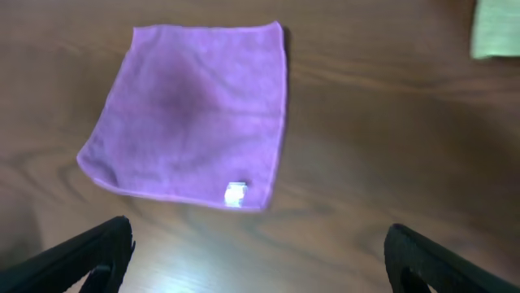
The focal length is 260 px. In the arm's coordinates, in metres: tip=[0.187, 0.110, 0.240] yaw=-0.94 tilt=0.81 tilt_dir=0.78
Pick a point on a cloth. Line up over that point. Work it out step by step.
Cloth: pixel (191, 118)
Where the gripper would land: (289, 246)
Gap right in the picture ≈ -0.143 m
Gap up in the picture ≈ 0.182 m
Picture right, in the arm's axes = (cos(yaw), sin(yaw)) = (cos(-0.94), sin(-0.94)) = (0.590, -0.808)
Picture up, in the arm's axes = (-sin(yaw), cos(yaw)) = (0.808, 0.590)
Move = gap right × picture right + gap up × picture up = -0.143 × (0.590, -0.808) + 0.182 × (0.808, 0.590) = (0.063, 0.223) m
New position = tip + move = (0.187, 0.110) + (0.063, 0.223) = (0.250, 0.333) m
Distance to move = √(0.063² + 0.223²) = 0.232 m
Lined up already (within 0.02 m)? 0.232 ≥ 0.02, so no
